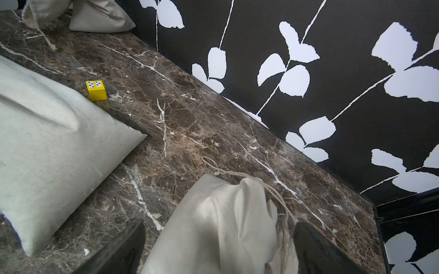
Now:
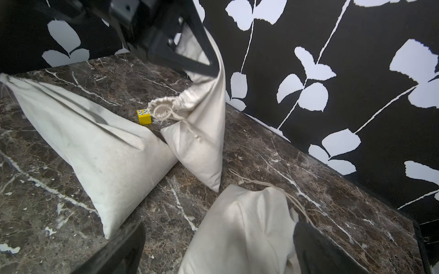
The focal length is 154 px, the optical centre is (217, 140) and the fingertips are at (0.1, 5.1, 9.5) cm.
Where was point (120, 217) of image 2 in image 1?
[49, 225]
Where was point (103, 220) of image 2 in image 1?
[18, 232]
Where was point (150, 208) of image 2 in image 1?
[101, 206]
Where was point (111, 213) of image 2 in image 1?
[30, 222]
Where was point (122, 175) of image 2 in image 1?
[43, 168]
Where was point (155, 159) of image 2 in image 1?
[99, 142]
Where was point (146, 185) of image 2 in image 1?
[90, 177]
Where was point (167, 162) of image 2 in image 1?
[121, 145]
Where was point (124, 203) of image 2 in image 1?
[53, 205]
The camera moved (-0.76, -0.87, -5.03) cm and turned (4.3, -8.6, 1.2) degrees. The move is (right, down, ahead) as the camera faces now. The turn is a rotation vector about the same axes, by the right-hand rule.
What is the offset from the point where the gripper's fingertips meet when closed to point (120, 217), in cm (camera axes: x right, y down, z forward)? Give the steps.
Same point in image 1: (49, 225)
Lens distortion: small
Without the rotation = (49, 225) rotated by (-4.3, 8.6, -1.2) degrees = (89, 231)
Disparity in x = 89 - 120 = -31 px
Pixels from centre = 89 - 217 = -128 px
Depth = (focal length × move right - pixels from centre × move ahead) / disparity = (154 × (-0.76) - (-128) × (-5.03)) / (-31) = (-117.04 - 643.84) / (-31) = -760.88 / (-31) = 24.5 cm
Right of the camera ≈ -15.4 cm
Down from the camera ≈ 11.5 cm
Offset = (right, down, depth) - fingertips = (-15.4, 11.5, 24.5) - (0.1, 5.1, 9.5) = (-15.5, 6.4, 15.0) cm
Would the fingertips close on that exact spot? no
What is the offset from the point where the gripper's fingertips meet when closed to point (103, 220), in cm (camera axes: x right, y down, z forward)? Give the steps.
Same point in image 1: (18, 232)
Lens distortion: small
Without the rotation = (18, 232) rotated by (-4.3, 8.6, -1.2) degrees = (65, 236)
Disparity in x = 65 - 103 = -38 px
Pixels from centre = 65 - 217 = -152 px
Depth = (focal length × move right - pixels from centre × move ahead) / disparity = (154 × (-0.76) - (-152) × (-5.03)) / (-38) = (-117.04 - 764.56) / (-38) = -881.6 / (-38) = 23.2 cm
Right of the camera ≈ -17.3 cm
Down from the camera ≈ 11.3 cm
Offset = (right, down, depth) - fingertips = (-17.3, 11.3, 23.2) - (0.1, 5.1, 9.5) = (-17.4, 6.2, 13.7) cm
Would the fingertips close on that exact spot? no
